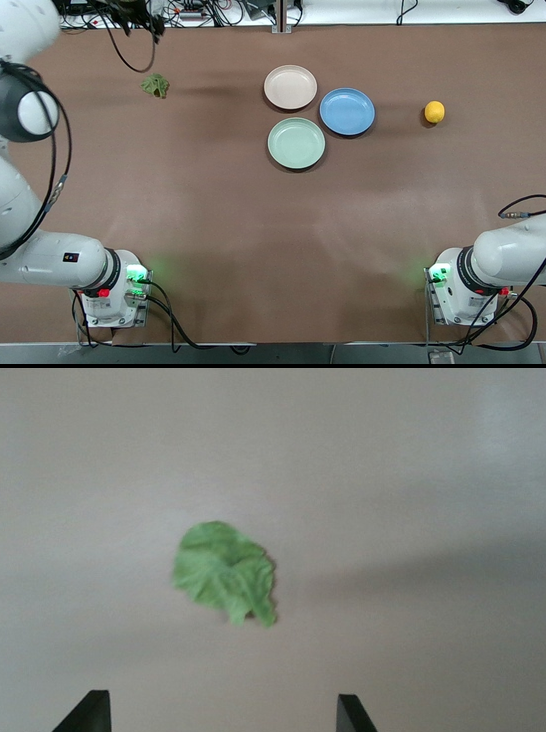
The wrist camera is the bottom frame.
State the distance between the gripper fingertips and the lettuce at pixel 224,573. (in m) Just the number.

0.238

